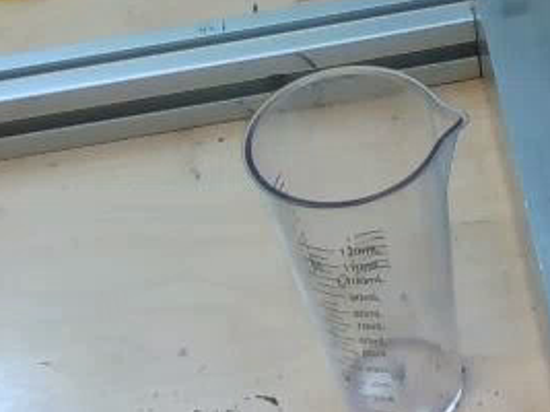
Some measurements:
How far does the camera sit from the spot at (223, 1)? 57.3 cm.
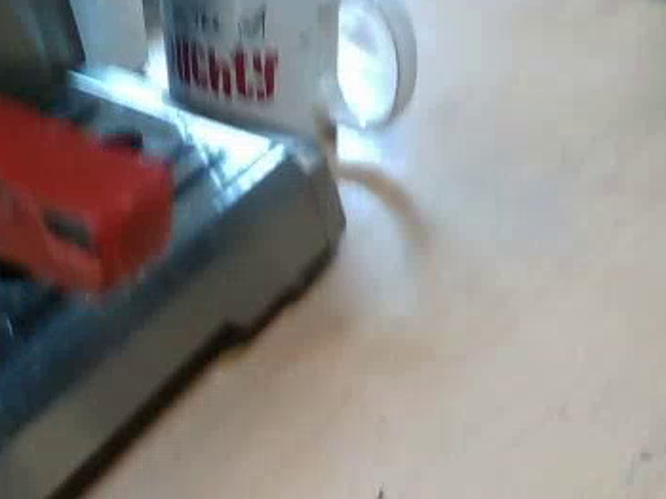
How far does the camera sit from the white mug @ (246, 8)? 47.4 cm.
